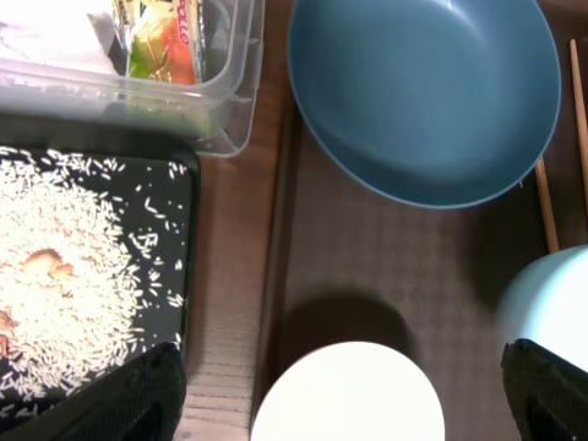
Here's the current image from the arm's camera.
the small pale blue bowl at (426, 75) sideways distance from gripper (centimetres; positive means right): 6.9
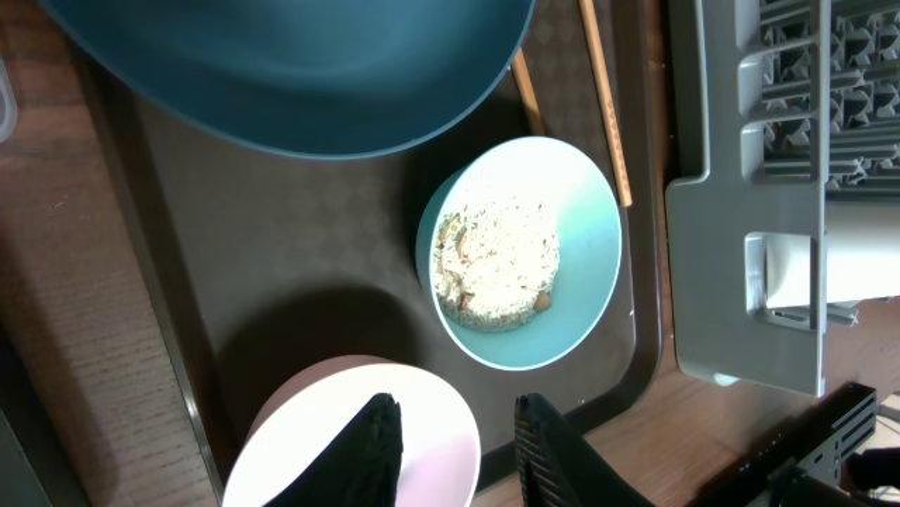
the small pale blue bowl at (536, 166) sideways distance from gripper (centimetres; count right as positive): 4.6
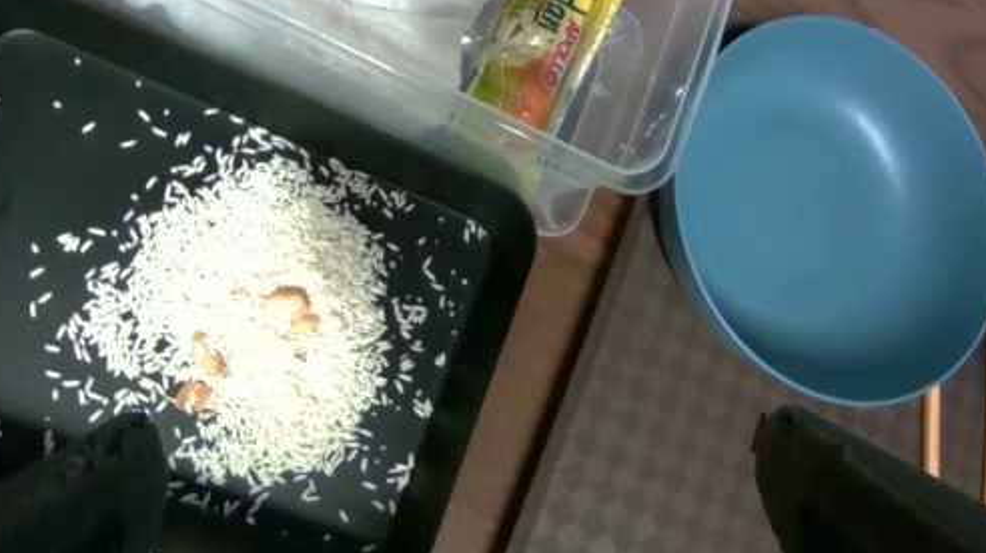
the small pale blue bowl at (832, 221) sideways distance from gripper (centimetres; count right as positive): 22.1
